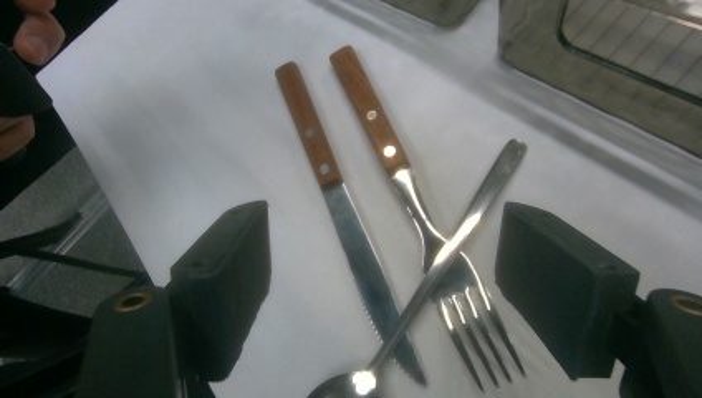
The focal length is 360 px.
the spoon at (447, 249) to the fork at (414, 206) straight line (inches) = 1
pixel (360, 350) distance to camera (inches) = 7
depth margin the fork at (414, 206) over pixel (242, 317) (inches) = 4
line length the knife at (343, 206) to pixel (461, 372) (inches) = 4
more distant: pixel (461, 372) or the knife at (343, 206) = knife at (343, 206)
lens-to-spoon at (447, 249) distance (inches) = 7
